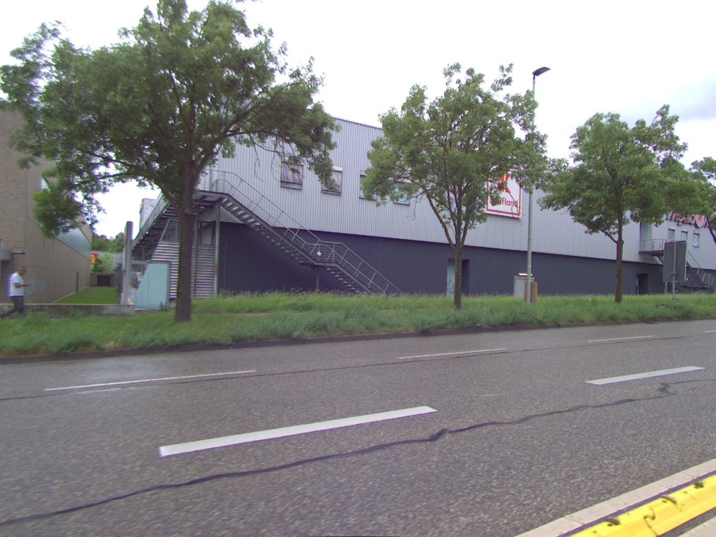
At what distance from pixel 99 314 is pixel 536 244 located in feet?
108

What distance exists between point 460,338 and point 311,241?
1665cm

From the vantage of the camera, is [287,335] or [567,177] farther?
[567,177]

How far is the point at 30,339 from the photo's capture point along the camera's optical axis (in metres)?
9.25

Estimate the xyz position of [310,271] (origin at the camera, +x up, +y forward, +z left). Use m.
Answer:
(-0.18, 27.03, 2.93)

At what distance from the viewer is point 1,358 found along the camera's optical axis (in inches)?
339

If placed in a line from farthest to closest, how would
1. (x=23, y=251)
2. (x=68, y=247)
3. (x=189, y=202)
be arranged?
(x=68, y=247) > (x=23, y=251) > (x=189, y=202)

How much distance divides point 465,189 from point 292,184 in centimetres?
1199

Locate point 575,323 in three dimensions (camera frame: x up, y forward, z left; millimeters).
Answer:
(-1949, 16105, -7961)

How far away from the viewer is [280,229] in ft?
85.1

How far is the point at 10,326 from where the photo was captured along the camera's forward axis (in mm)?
10427

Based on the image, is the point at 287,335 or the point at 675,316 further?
the point at 675,316

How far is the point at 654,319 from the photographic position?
18295mm

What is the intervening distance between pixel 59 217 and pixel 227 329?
7.41 m

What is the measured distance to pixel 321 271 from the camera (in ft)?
90.1

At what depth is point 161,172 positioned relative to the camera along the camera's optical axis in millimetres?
11849

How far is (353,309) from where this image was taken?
1373 cm

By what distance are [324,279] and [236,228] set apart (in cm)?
610

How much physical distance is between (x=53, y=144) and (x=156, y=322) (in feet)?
15.1

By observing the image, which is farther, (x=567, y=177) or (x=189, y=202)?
(x=567, y=177)

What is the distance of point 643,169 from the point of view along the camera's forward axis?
57.1 feet

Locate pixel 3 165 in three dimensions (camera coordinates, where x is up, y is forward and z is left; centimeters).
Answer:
(491, 2196, 1759)

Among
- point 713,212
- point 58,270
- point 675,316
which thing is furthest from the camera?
point 58,270
